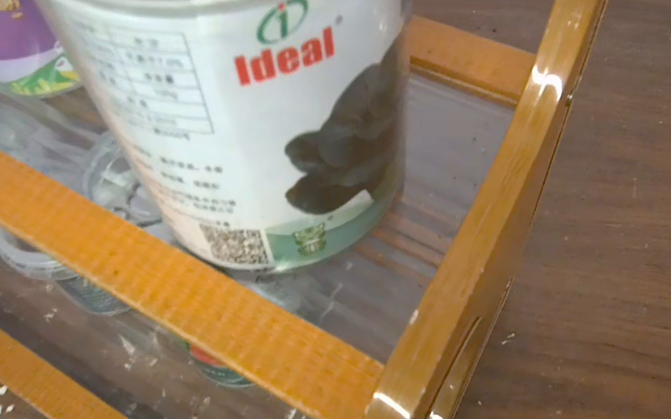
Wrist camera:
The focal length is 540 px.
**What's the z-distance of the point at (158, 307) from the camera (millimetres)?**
143 mm

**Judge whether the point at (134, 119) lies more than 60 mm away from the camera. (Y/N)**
Y

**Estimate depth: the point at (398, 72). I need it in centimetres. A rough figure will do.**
14 cm

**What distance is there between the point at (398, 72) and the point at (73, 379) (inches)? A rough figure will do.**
11 in

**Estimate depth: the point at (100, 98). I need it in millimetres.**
127 mm

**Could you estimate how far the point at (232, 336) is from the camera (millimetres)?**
138 mm

